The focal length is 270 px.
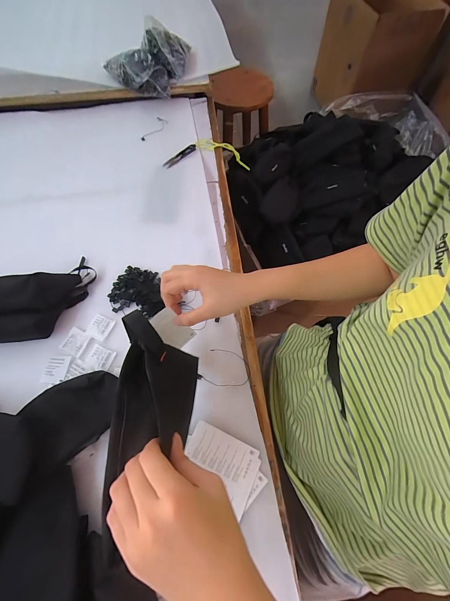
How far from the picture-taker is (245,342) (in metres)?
0.44

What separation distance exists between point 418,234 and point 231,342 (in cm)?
28.0

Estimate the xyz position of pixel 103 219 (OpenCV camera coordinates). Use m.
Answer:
(-0.249, -0.165, 0.547)

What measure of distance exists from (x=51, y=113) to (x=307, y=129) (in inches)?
28.47

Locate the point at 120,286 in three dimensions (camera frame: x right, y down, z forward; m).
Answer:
(-0.184, -0.024, 0.470)

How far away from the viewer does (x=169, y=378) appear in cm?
28.0

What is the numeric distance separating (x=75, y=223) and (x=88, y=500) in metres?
0.48

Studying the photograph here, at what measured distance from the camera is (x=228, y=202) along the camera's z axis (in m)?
0.58

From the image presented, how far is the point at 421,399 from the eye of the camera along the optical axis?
0.22m

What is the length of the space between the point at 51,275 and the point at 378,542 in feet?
1.91

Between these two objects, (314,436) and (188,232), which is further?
(188,232)

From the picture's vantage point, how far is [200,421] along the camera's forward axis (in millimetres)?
369

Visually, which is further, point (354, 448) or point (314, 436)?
point (314, 436)

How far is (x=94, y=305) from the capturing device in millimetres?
461

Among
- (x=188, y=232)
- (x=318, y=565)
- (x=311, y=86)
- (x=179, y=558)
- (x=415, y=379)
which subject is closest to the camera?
(x=179, y=558)

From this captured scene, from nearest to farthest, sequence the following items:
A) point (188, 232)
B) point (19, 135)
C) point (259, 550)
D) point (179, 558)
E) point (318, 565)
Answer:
point (179, 558) < point (259, 550) < point (318, 565) < point (188, 232) < point (19, 135)

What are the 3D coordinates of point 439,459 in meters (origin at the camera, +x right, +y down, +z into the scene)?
(0.167, 0.124, 0.208)

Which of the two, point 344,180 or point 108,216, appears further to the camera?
point 344,180

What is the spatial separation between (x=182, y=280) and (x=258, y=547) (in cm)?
33.5

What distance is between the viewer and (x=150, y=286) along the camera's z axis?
0.46 m

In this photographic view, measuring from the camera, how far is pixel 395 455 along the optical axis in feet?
0.83

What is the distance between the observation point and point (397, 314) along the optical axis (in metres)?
0.24

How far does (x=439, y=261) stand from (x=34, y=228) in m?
0.67
